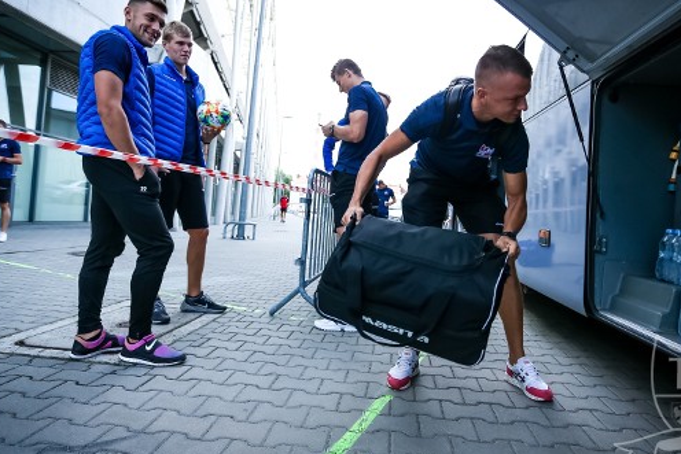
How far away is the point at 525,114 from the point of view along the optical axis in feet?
15.0

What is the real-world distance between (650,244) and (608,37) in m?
1.58

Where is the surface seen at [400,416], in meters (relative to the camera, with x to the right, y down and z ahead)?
(0.31, 0.96, 2.31)

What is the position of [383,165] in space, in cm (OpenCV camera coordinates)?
(26, -37, 262)

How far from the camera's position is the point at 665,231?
10.5 feet

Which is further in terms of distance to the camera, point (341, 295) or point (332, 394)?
point (332, 394)

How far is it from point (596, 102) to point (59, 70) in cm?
1213

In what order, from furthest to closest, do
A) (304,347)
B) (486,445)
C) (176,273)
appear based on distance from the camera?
(176,273) > (304,347) > (486,445)

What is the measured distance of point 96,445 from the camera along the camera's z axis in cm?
196

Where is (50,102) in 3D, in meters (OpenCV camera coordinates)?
(-6.81, -2.96, 10.97)

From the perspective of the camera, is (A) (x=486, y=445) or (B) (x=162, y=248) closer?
(A) (x=486, y=445)

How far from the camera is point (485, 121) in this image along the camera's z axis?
2404mm

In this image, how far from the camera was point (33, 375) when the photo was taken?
103 inches

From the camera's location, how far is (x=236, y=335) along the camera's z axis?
356 centimetres

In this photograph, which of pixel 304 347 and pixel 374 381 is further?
pixel 304 347

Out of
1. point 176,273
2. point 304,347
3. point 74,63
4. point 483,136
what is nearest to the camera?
point 483,136

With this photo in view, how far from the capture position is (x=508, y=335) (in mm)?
2738

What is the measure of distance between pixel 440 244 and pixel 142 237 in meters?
1.75

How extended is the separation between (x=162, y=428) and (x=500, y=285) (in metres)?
1.62

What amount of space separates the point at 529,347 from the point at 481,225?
1501 millimetres

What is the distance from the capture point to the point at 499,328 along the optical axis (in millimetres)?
4406

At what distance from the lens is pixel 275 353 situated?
10.5 feet

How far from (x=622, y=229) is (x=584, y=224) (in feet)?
1.19
